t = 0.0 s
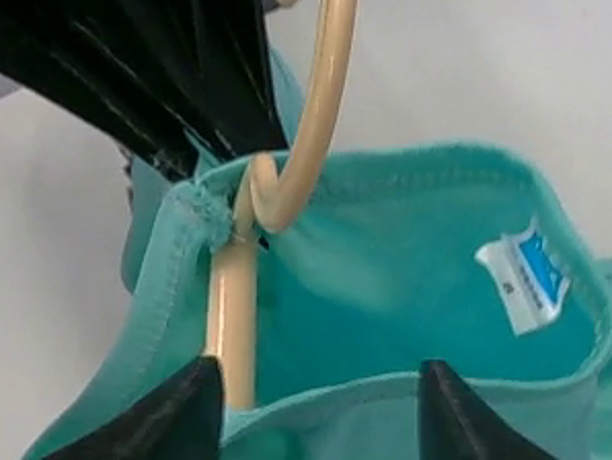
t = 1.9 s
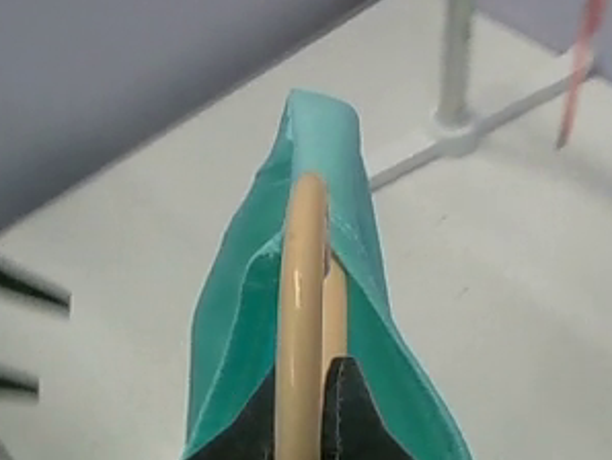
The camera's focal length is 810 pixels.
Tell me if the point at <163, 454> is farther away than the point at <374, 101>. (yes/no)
No.
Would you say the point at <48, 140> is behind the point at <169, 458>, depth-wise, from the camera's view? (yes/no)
Yes.
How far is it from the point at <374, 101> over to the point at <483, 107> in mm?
123 mm.
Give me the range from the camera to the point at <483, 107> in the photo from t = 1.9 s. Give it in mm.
842 mm.
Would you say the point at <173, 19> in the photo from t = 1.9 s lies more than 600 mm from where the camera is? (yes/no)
Yes.
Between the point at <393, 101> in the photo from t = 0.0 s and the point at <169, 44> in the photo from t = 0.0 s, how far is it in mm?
453 mm.
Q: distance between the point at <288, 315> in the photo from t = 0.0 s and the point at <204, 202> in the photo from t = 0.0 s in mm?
41 mm.
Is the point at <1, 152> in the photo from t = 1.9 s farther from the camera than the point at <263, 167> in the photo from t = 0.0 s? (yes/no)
Yes.
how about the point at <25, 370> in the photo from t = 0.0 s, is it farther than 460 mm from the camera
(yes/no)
Yes.
